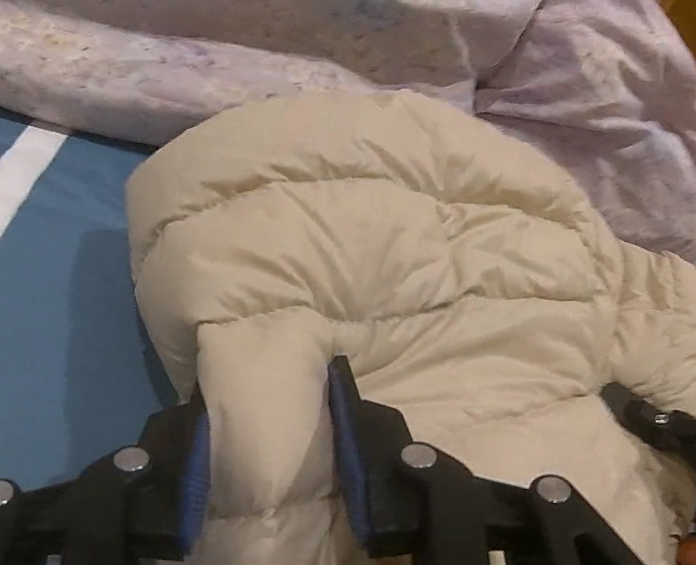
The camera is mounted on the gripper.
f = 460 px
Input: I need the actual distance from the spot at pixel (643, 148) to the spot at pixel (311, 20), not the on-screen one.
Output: ~30.6 cm
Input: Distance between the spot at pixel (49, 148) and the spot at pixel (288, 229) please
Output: ~18.4 cm
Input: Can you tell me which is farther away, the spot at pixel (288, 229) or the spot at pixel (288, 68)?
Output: The spot at pixel (288, 68)
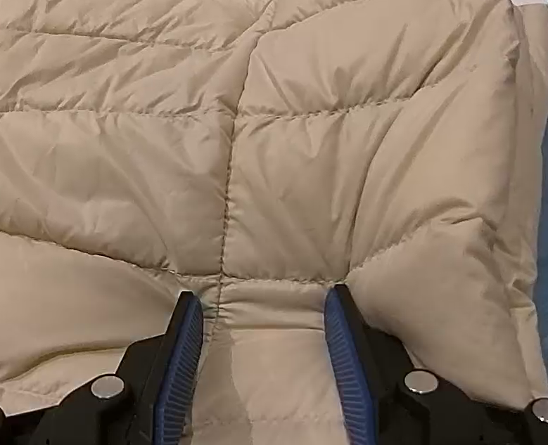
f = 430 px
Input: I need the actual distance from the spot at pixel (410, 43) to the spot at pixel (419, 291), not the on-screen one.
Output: ~7.3 cm
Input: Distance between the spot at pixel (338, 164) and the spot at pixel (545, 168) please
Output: ~9.4 cm
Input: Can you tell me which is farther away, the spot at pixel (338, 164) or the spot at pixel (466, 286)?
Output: The spot at pixel (338, 164)
